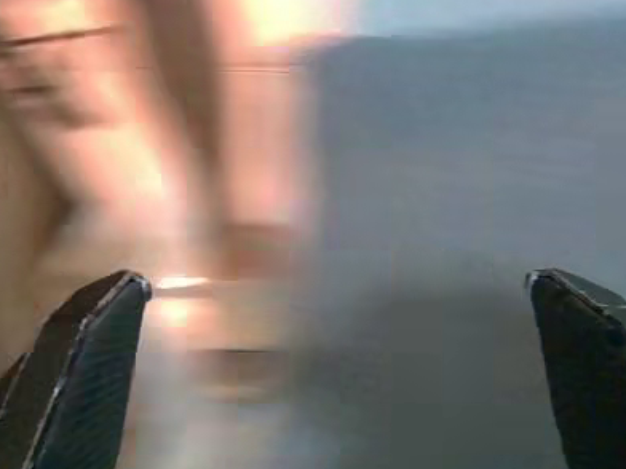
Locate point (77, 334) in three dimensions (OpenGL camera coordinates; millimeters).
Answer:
(-31, -13, -85)

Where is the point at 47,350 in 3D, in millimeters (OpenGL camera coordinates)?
(-34, -15, -82)

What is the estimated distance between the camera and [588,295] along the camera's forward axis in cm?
9.6

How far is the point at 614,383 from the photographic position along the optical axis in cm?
8.5

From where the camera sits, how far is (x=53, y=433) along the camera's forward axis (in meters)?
0.073

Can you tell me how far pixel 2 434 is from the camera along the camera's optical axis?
0.233ft

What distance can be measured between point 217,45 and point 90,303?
0.757 metres

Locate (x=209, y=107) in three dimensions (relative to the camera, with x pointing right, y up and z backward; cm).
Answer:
(-13.2, 16.2, -82.9)

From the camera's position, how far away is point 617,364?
0.085 meters

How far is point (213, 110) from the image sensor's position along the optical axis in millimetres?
828

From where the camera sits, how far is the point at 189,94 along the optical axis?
0.832m

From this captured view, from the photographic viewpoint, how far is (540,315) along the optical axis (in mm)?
107

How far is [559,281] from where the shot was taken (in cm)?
10.4
